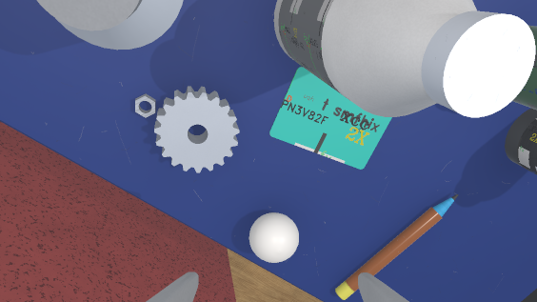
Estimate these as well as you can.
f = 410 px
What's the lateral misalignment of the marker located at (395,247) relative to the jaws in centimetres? 10.5 to the right
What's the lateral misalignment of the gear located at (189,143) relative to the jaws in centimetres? 6.0 to the left
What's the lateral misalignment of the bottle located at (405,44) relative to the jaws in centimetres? 4.3 to the right
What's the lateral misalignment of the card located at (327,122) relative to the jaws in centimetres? 3.7 to the right
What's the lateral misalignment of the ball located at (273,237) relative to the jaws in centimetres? 0.3 to the left
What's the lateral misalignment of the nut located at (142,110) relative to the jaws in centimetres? 9.2 to the left
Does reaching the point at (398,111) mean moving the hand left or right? right
